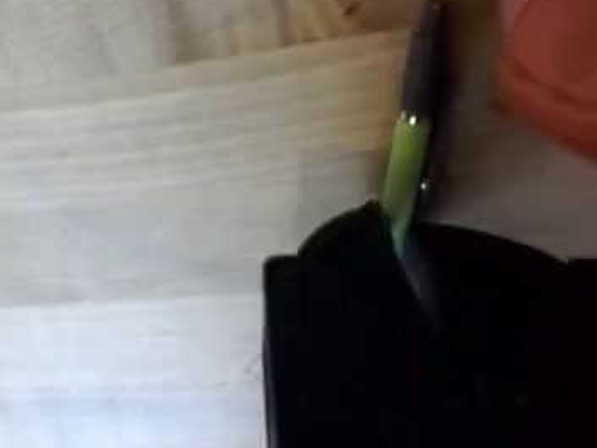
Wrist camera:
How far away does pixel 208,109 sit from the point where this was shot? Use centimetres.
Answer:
20.3
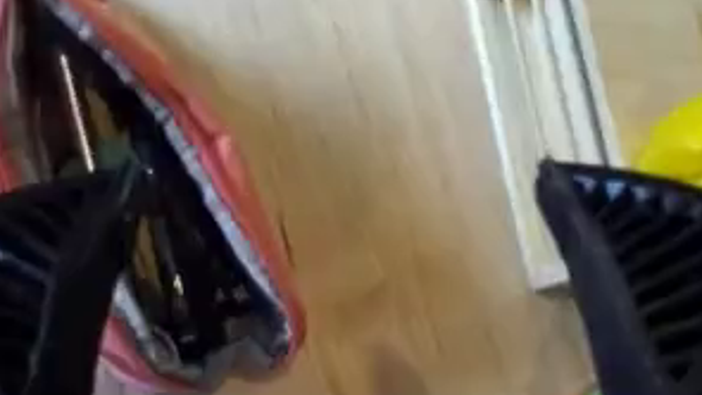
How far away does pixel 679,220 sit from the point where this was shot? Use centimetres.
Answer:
15.6
